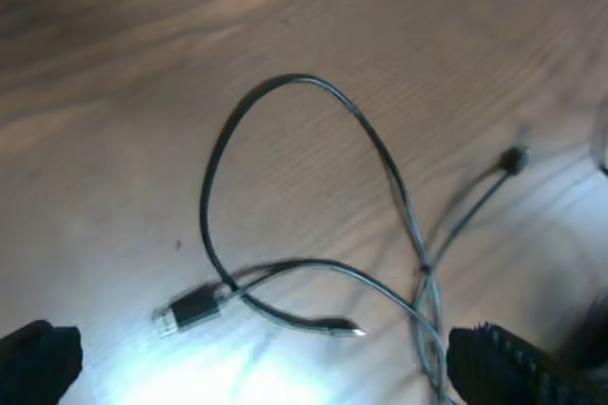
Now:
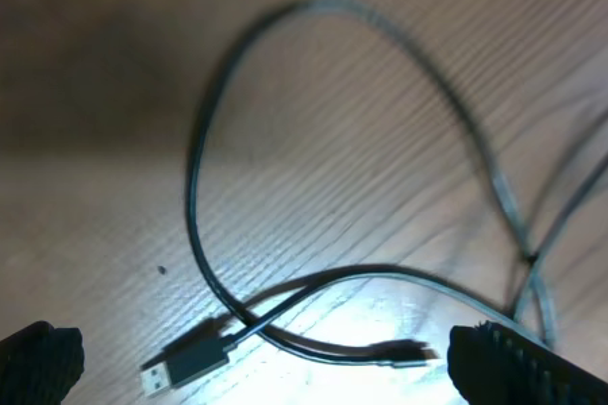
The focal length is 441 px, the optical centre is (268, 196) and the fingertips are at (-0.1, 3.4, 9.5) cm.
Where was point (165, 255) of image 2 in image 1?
[182, 234]
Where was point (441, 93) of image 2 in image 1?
[376, 149]
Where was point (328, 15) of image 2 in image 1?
[309, 88]
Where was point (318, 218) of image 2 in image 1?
[288, 221]
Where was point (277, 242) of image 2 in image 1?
[259, 235]
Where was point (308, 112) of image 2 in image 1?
[289, 149]
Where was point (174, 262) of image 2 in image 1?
[188, 239]
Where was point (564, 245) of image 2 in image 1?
[447, 262]
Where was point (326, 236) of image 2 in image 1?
[293, 235]
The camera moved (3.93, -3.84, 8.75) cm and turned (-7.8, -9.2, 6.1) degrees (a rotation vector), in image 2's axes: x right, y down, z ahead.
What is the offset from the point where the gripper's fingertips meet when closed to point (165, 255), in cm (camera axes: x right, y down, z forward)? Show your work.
In image 1: (182, 234)
Lens distortion: small
With the camera's turn undone = (182, 234) rotated by (7.8, 9.2, -6.1) degrees = (255, 179)
Parallax in x = 255 - 165 = 90 px
Pixels from centre = 255 - 268 = -13 px
Depth = (focal length × move right - pixels from centre × move ahead) / parallax = (441 × 3.93 - (-13) × 8.75) / 90 = (1733.13 - (-113.75)) / 90 = 1846.88 / 90 = 20.5 cm
Right of the camera = (x - centre x) × depth / focal length = (165 - 268) × 20.5 / 441 = -4.8 cm
Down from the camera = (y - centre y) × depth / focal length = (255 - 196) × 20.5 / 441 = 2.7 cm
From the fingertips = (right, down, depth) - fingertips = (-4.8, 2.7, 20.5) - (-0.1, 3.4, 9.5) = (-4.7, -0.7, 11.0) cm
Between the fingers? no
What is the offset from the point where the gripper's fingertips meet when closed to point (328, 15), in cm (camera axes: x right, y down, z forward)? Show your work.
In image 1: (309, 88)
Lens distortion: small
With the camera's turn undone = (309, 88) rotated by (7.8, 9.2, -6.1) degrees = (370, 10)
Parallax in x = 370 - 328 = 42 px
Pixels from centre = 370 - 268 = 102 px
Depth = (focal length × move right - pixels from centre × move ahead) / parallax = (441 × 3.93 - 102 × 8.75) / 42 = (1733.13 - 892.5) / 42 = 840.63 / 42 = 20.0 cm
Right of the camera = (x - centre x) × depth / focal length = (328 - 268) × 20.0 / 441 = 2.7 cm
Down from the camera = (y - centre y) × depth / focal length = (15 - 196) × 20.0 / 441 = -8.2 cm
From the fingertips = (right, down, depth) - fingertips = (2.7, -8.2, 20.0) - (-0.1, 3.4, 9.5) = (2.8, -11.6, 10.5) cm
Between the fingers? no
